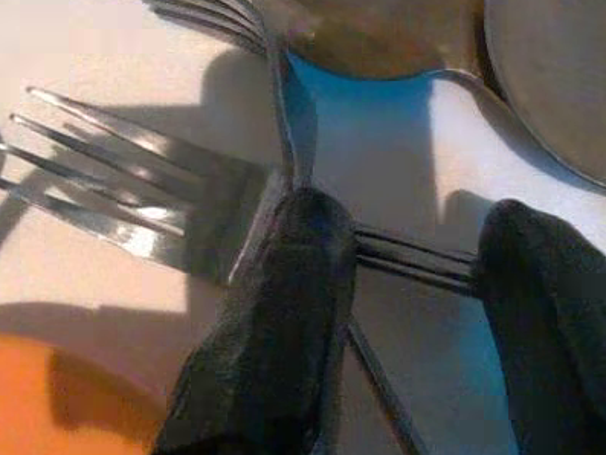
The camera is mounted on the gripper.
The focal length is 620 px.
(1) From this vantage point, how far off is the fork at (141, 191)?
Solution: 138 millimeters.
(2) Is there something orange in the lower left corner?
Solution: Yes, part of an orange object shows in the lower left corner.
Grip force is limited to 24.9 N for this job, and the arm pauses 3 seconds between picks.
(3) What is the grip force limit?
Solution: 24.9 N
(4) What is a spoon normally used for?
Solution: A spoon is normally used for scooping, stirring or eating food.
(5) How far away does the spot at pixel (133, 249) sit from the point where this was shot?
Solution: 135 millimeters.
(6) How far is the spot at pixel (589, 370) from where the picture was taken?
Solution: 63 millimeters.
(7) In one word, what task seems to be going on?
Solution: Grasping
